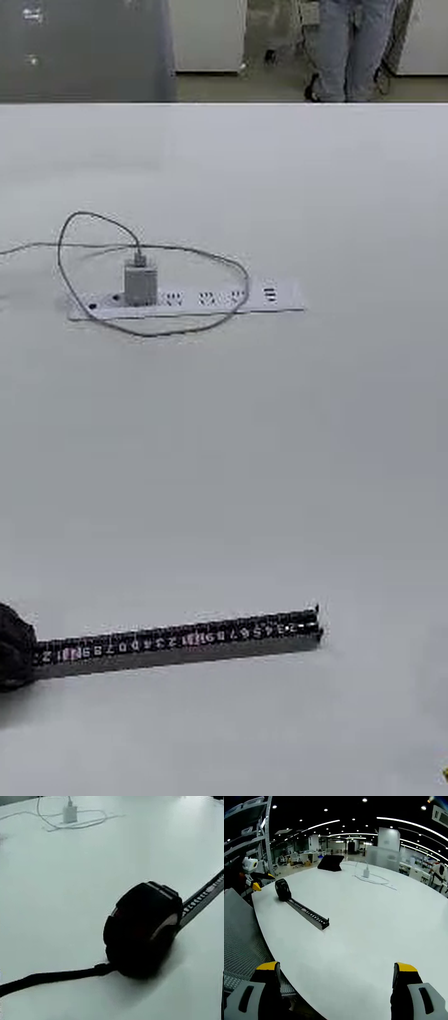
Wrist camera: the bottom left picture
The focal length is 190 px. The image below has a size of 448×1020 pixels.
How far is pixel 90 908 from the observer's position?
0.928ft

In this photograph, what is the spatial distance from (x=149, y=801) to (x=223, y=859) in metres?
0.692

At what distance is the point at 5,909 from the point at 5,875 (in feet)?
0.355

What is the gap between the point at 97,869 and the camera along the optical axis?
36.5 cm

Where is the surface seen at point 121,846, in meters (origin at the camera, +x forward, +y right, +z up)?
(0.447, 0.022, 0.146)

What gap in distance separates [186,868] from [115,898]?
18.3 cm

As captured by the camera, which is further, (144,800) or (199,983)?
(144,800)

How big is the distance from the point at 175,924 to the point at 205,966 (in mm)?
76

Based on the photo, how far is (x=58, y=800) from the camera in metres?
0.881

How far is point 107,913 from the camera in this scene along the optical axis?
10.96 inches

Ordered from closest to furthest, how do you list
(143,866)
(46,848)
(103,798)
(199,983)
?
1. (199,983)
2. (143,866)
3. (46,848)
4. (103,798)

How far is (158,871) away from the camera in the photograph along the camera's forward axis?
1.212 feet

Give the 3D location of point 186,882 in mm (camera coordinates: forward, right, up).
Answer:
(346, 140, 46)

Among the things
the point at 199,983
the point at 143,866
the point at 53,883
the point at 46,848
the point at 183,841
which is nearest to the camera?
the point at 199,983

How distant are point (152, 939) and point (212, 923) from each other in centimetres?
15.1

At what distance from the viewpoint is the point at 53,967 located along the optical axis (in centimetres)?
20.7

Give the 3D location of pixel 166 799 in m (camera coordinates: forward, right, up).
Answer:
(1.037, 0.345, 0.672)

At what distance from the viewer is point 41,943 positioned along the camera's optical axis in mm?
230

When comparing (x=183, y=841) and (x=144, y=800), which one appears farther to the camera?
(x=144, y=800)

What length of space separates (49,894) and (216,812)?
1058 mm

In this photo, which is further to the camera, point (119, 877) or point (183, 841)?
point (183, 841)

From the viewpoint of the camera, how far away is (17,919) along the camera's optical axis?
0.841ft

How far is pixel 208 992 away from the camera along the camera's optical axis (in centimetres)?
18.5
